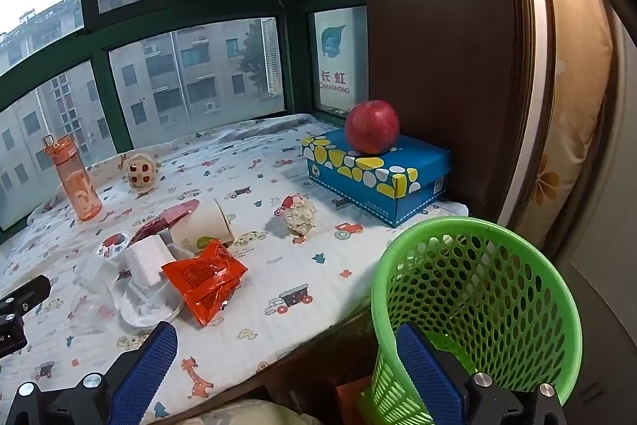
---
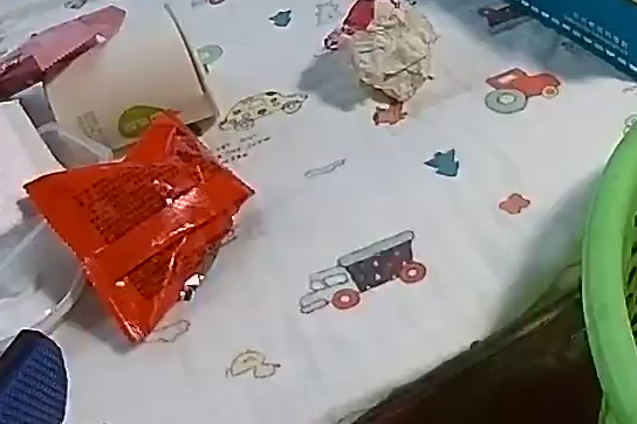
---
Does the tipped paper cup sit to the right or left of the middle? left
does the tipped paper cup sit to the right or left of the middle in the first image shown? left
